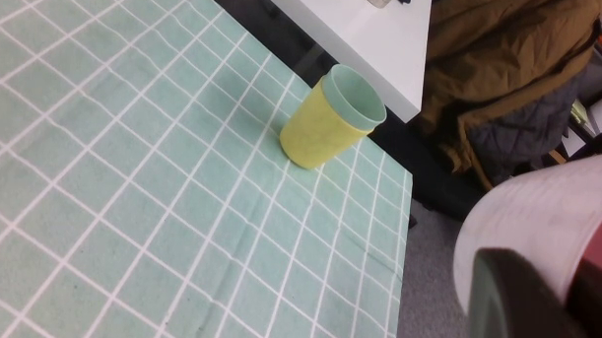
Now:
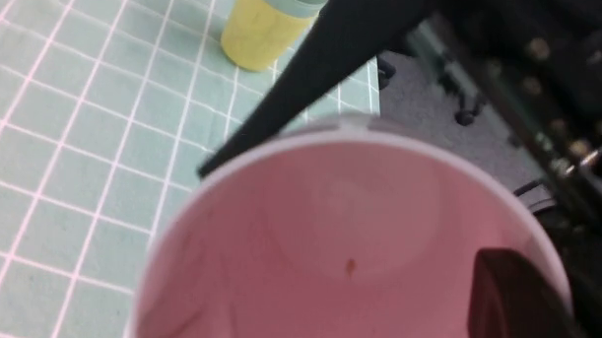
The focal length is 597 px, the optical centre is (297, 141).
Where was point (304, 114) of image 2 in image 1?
[339, 218]
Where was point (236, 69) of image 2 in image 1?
[288, 161]
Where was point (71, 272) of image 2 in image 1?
[110, 292]
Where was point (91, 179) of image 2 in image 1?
[145, 217]
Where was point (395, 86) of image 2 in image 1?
[413, 238]
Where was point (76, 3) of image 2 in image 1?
[169, 71]
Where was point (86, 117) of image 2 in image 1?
[154, 164]
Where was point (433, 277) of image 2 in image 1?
hidden
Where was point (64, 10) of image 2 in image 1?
[158, 73]
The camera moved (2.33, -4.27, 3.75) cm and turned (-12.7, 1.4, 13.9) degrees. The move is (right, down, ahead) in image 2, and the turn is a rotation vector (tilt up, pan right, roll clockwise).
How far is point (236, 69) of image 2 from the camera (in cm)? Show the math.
Same point in image 1: (288, 161)
Lens distortion: small
Corrected for the turn = (288, 161) rotated by (12.7, -1.4, -13.9) degrees = (262, 32)
Parallax in y = 32 - 69 = -37 px
Pixels from centre = 32 - 141 = -109 px
Depth = (focal length * move down - pixels from centre * move ahead) / parallax = (597 * (-4.27) - (-109) * 3.75) / (-37) = (-2549.19 - (-408.75)) / (-37) = -2140.44 / (-37) = 57.8 cm
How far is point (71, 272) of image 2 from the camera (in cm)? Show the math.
Same point in image 1: (110, 292)
Lens distortion: small
Corrected for the turn = (110, 292) rotated by (12.7, -1.4, -13.9) degrees = (126, 199)
Parallax in y = 199 - 272 = -73 px
Pixels from centre = 199 - 141 = 58 px
Depth = (focal length * move down - pixels from centre * move ahead) / parallax = (597 * (-4.27) - 58 * 3.75) / (-73) = (-2549.19 - 217.5) / (-73) = -2766.69 / (-73) = 37.9 cm
